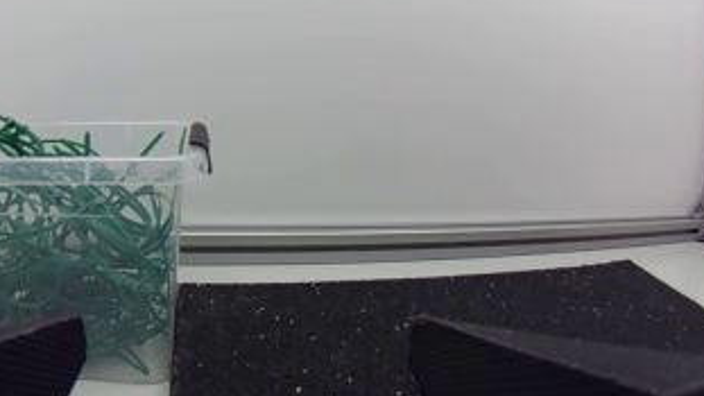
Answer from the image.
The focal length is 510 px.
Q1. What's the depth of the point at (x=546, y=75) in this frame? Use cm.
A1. About 70.0 centimetres.

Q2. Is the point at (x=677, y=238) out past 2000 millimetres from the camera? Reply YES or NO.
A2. NO.

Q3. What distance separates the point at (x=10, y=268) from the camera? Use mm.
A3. About 288 millimetres.

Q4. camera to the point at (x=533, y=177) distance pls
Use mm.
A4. About 736 millimetres.

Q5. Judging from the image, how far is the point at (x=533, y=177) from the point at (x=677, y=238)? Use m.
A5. About 0.374 metres.

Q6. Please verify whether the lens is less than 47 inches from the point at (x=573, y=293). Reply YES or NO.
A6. YES.

